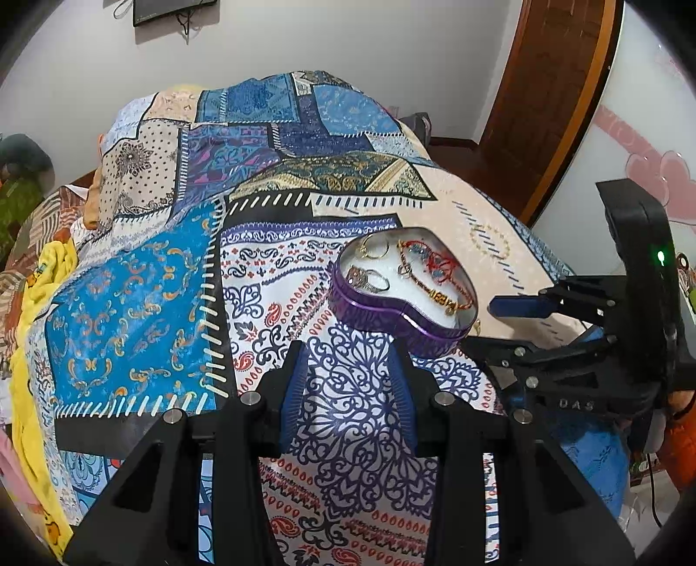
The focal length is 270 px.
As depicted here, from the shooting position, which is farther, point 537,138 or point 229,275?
point 537,138

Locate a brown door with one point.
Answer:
(548, 100)

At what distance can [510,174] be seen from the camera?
1618 mm

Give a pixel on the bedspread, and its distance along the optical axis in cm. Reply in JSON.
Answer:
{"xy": [173, 283], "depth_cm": 18.9}

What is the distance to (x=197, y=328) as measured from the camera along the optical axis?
16.2 centimetres

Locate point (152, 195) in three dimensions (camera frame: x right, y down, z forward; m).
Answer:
(-0.347, -0.150, 0.362)

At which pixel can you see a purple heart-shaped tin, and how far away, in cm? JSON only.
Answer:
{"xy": [394, 319], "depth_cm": 16.3}

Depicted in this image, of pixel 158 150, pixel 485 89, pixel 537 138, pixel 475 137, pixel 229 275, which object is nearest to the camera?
pixel 229 275

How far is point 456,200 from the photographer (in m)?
0.312

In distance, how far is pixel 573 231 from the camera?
829mm

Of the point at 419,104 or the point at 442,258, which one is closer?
the point at 442,258

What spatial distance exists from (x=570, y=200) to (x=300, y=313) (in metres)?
1.225

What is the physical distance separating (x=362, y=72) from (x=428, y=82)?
0.491 m

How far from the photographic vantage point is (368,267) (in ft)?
0.608

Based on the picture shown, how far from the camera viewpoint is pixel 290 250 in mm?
208

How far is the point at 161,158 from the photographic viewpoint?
0.389 meters

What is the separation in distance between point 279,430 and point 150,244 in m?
0.236

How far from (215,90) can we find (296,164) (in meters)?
0.552

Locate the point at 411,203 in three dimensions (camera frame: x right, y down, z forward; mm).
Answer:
(71, -88, 288)

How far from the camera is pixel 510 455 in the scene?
49 millimetres
